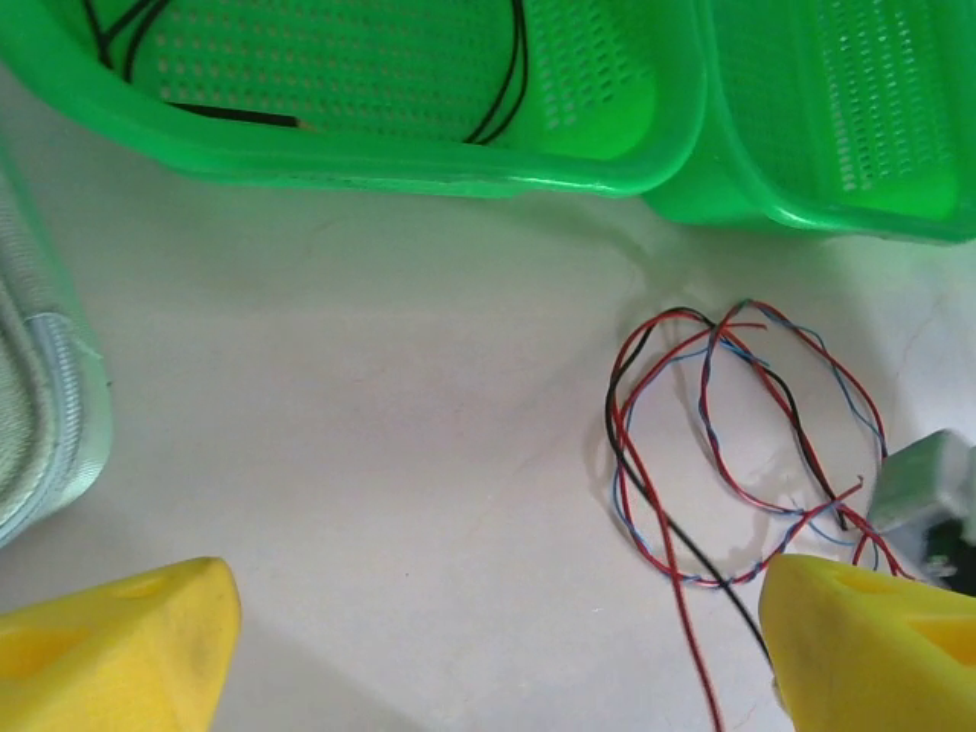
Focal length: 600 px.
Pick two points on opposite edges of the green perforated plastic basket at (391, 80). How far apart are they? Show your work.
Physical span ~ 24.4 cm
Edge pixels: (43, 97), (703, 97)
Apparent span = 703 - 43 = 660 px
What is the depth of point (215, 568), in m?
0.089
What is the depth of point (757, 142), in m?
0.433
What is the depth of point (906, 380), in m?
0.482
